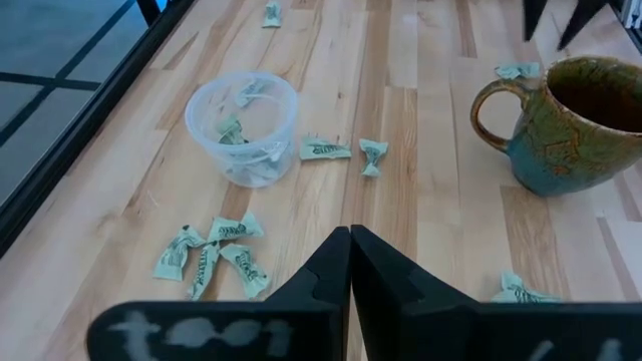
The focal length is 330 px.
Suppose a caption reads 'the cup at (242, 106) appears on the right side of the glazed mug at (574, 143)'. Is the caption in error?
yes
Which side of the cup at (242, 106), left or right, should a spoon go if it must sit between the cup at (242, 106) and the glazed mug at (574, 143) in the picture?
right
